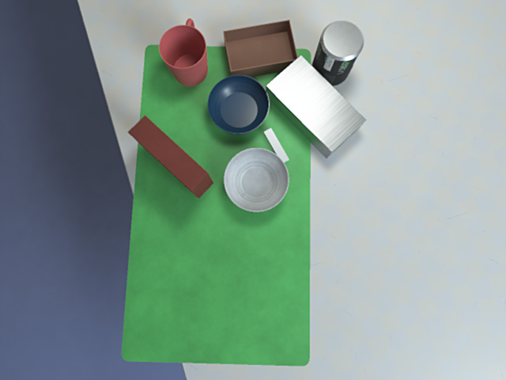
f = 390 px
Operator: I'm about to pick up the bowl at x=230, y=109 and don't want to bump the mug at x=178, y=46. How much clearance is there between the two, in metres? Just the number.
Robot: 0.033
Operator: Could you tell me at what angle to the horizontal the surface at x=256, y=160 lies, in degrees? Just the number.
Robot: 43
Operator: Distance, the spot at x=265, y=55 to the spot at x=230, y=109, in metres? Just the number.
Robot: 0.132
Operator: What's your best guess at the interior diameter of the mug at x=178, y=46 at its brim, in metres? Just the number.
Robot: 0.080
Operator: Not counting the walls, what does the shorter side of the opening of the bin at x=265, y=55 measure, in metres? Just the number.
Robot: 0.079
